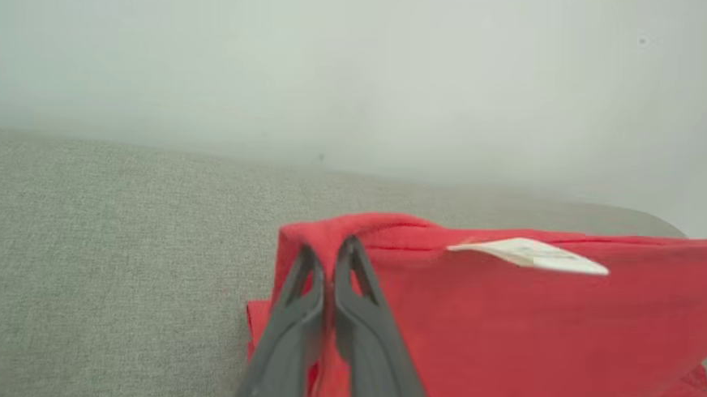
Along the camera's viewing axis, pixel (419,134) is 60 cm out.
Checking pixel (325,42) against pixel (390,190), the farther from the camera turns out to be pixel (325,42).
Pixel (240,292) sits 23 cm from the camera.
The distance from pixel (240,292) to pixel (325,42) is 33 cm.
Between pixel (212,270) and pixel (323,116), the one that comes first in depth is pixel (212,270).
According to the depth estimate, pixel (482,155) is 67 cm from the camera.
